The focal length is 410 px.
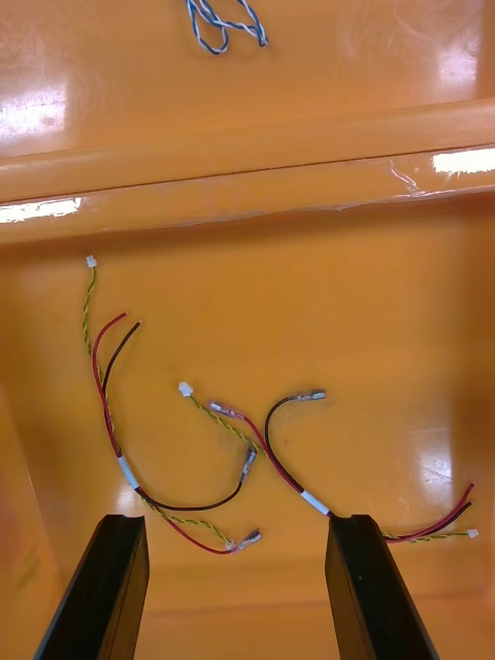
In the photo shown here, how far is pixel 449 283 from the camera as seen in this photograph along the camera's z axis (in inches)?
8.77

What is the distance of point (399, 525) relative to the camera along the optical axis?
0.27 meters

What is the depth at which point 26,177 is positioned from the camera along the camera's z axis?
151 mm

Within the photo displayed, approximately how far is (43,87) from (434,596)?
39.8cm

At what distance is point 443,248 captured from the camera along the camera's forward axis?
0.22 metres

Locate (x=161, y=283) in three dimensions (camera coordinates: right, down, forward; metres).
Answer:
(-0.043, -0.026, 0.226)

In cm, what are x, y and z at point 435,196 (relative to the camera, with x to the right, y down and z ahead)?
(7.3, -5.0, 15.0)

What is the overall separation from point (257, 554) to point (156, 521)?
7.3 centimetres

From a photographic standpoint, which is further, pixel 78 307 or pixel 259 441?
pixel 259 441

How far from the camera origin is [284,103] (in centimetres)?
19.9

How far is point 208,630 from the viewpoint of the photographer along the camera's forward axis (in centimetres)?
28.2

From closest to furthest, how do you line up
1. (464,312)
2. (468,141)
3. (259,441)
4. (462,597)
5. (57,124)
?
(468,141) < (57,124) < (464,312) < (259,441) < (462,597)

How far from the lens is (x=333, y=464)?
0.26 meters

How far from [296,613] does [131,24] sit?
0.37 metres

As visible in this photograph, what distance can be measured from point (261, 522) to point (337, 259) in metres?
0.18

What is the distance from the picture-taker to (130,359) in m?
0.24

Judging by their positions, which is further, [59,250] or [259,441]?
[259,441]

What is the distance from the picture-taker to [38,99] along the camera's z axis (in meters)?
0.20

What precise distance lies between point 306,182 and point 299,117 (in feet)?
0.24

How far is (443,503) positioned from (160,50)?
1.012 feet

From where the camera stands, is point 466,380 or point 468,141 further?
point 466,380

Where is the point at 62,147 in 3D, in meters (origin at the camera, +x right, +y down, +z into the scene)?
(-0.091, -0.093, 0.207)

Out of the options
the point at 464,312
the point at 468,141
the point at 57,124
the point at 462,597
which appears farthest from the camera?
the point at 462,597
